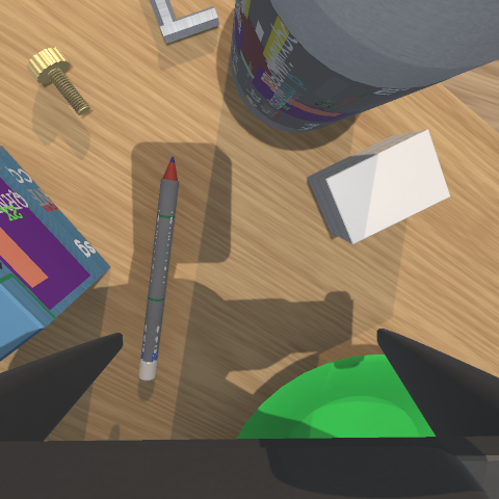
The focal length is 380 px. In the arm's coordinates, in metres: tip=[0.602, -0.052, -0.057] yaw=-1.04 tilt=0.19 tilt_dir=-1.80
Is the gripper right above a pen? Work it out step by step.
Pen: at (159, 271)
Going straight down, the gripper lands at: (243, 305)
Error right in the image ≈ -0.037 m
Error up in the image ≈ 0.022 m
Image right, in the arm's axes = (cos(yaw), sin(yaw)) = (cos(-1.04), sin(-1.04)) = (0.506, -0.862)
Image up, in the arm's axes = (-sin(yaw), cos(yaw)) = (0.862, 0.506)
Move = error right · image right + error up · image up = -0.037 · (0.506, -0.862) + 0.022 · (0.862, 0.506) = (0.000, 0.043) m
Target = tip + move = (0.602, -0.052) + (0.000, 0.043) = (0.602, -0.009) m
Length of the move = √(0.000² + 0.043²) = 0.043 m
Lined up (within 0.02 m)? 0.043 ≥ 0.02, so no
